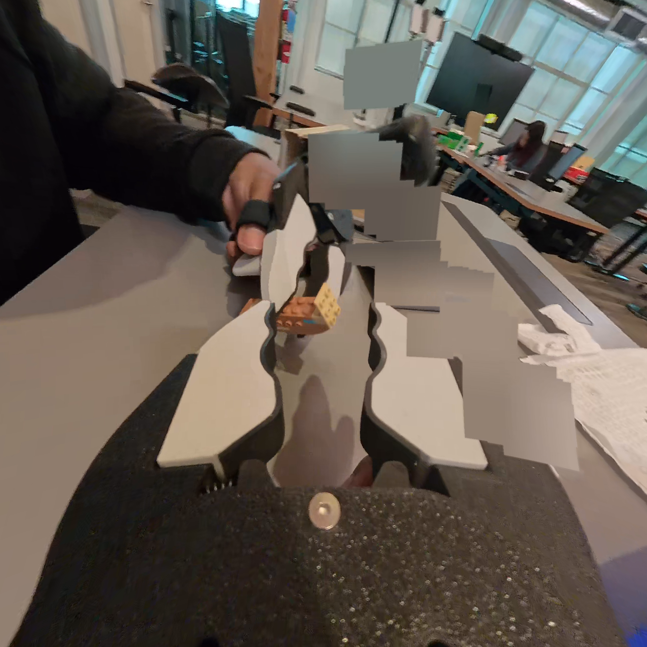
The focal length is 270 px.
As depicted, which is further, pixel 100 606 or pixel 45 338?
pixel 45 338

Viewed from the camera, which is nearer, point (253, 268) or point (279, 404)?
point (279, 404)

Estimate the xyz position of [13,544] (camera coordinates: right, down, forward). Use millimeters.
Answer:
(-134, 96, 118)

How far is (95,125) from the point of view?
274 mm

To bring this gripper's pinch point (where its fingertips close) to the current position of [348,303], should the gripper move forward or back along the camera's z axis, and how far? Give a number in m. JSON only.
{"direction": "forward", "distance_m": 0.159}

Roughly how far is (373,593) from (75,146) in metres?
0.412

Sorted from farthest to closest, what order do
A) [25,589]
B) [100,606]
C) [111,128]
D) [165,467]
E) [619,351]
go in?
[619,351] > [111,128] > [25,589] > [165,467] > [100,606]

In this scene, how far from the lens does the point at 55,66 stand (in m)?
0.238

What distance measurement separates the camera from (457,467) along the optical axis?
0.061 metres

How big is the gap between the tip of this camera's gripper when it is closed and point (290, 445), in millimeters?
99

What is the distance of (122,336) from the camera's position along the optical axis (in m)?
0.200

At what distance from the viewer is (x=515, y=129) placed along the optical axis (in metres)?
3.615

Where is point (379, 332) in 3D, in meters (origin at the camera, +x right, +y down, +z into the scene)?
(0.022, 0.003, 0.103)

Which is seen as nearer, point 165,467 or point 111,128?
point 165,467

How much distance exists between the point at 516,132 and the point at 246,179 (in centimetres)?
492.7

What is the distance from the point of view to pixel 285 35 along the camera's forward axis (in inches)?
86.26

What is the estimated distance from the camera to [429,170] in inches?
7.72

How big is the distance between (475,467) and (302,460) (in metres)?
0.135

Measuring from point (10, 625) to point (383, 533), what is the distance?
162 mm

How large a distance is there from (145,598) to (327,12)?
7.376m

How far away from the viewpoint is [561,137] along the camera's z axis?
13.443 ft

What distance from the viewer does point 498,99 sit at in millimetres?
4564

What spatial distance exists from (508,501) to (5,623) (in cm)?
18.3

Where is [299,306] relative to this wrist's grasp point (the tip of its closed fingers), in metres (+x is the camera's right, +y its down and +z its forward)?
(-0.014, -0.001, 0.025)

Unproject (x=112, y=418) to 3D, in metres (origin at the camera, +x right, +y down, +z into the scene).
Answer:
(-0.125, 0.056, 0.161)

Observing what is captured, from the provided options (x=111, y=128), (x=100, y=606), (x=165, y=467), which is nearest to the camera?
(x=100, y=606)

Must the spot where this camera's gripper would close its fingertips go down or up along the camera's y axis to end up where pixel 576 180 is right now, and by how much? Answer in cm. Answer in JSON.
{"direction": "up", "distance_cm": 213.1}
